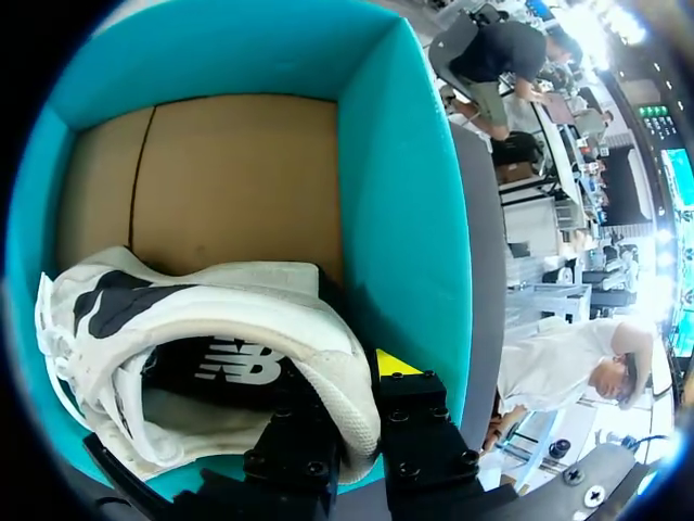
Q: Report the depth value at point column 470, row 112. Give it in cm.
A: About 107.3 cm.
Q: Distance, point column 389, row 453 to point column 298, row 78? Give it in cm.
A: About 27.2 cm.
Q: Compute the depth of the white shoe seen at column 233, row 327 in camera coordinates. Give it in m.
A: About 0.062 m.
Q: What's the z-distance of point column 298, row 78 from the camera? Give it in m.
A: About 0.161 m.
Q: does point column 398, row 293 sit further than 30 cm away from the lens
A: No.
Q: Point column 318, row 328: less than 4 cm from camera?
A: No.
